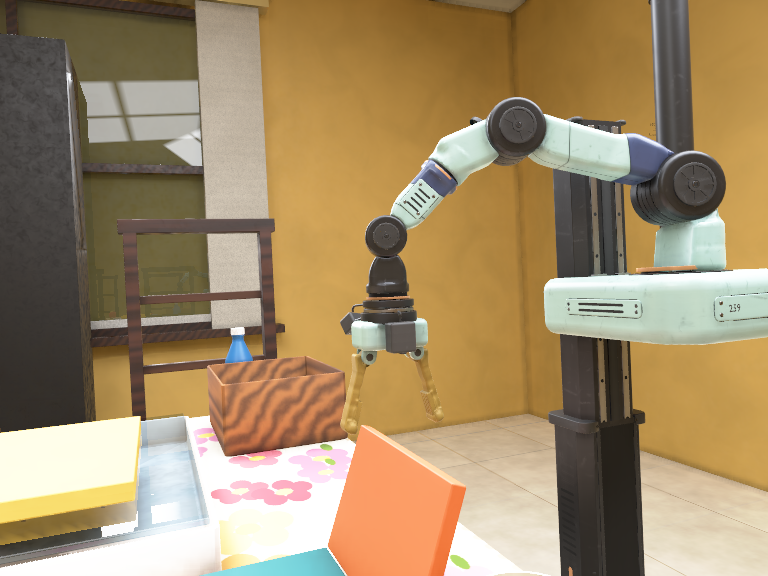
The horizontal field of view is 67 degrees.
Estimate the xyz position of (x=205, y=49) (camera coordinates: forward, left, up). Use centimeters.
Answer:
(343.6, 106.1, 141.8)

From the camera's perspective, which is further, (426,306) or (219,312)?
(426,306)

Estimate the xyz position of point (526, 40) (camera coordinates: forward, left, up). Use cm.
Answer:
(421.5, -103.9, 180.5)

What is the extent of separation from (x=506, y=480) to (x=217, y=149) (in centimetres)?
249.6

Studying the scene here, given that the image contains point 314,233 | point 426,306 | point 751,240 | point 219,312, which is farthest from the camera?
point 426,306

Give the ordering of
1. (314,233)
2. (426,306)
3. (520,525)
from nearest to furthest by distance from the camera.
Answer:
(520,525) → (314,233) → (426,306)

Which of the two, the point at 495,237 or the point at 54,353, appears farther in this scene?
the point at 495,237

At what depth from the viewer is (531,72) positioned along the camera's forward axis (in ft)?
13.71

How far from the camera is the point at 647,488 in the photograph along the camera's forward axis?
281.4 centimetres

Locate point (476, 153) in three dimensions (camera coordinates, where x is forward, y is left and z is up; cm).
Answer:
(69.5, -11.1, 16.2)

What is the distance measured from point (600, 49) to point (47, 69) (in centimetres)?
306.1

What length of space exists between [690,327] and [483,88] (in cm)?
397.4

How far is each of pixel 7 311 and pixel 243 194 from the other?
1.40 metres

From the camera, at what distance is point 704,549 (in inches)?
86.03

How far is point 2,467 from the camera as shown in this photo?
2.612ft

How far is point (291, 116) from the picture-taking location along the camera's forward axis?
374.8 cm

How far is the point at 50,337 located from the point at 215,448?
6.576 feet

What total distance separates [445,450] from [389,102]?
2.36 m

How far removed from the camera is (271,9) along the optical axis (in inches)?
145.79

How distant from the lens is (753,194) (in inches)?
106.01

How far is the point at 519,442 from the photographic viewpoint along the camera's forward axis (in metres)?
3.68

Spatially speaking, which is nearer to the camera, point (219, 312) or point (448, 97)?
point (219, 312)

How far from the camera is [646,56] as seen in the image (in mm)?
3223
